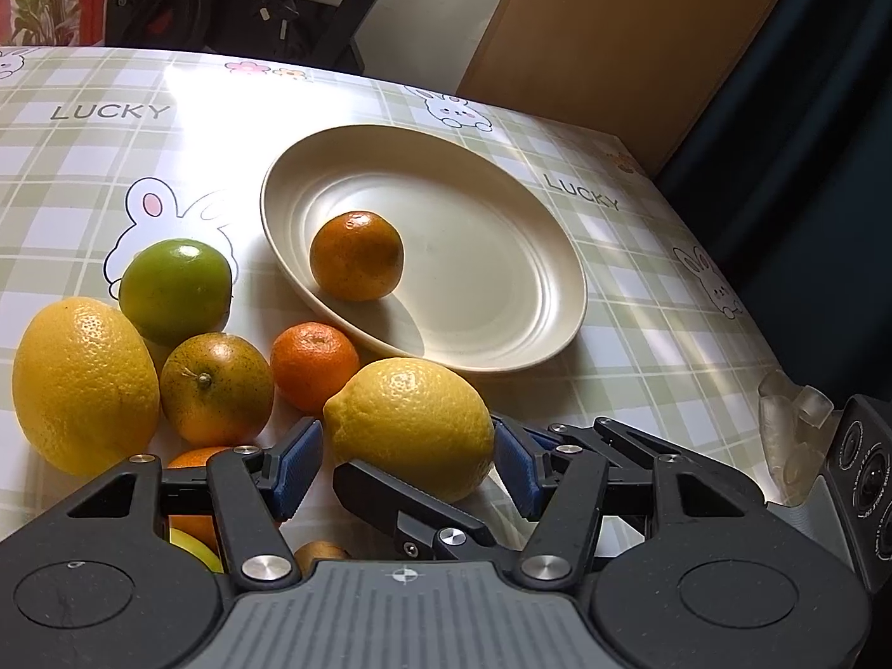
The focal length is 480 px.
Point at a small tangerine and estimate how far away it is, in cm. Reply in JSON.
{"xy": [314, 365], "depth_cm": 17.7}
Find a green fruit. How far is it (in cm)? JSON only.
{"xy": [174, 290], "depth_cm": 16.1}
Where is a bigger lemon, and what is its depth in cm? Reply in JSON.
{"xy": [82, 386], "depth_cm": 11.5}
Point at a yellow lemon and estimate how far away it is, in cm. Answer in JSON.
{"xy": [408, 427], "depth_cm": 14.9}
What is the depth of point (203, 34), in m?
0.91
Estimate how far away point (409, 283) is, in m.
0.26
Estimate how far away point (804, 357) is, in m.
0.37
